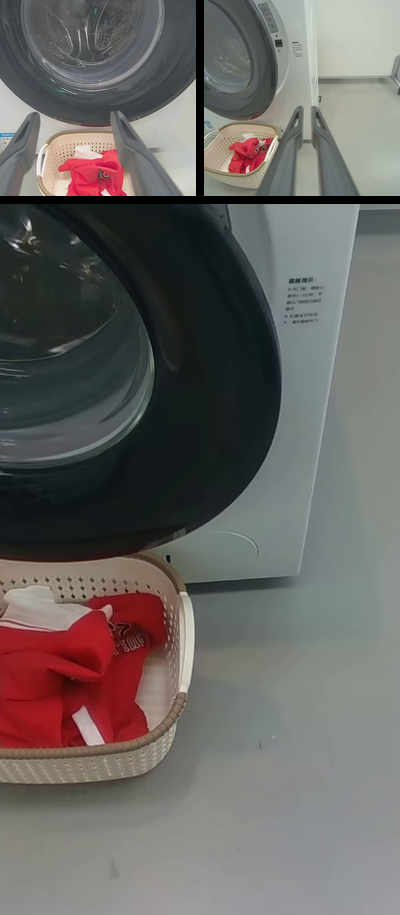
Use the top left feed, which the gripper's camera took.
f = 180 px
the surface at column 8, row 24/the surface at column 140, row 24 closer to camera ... the surface at column 8, row 24
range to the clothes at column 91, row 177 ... 47cm
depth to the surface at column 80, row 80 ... 48cm
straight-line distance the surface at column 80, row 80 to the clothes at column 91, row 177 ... 25cm
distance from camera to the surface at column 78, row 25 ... 44cm
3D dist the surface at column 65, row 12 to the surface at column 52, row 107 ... 23cm
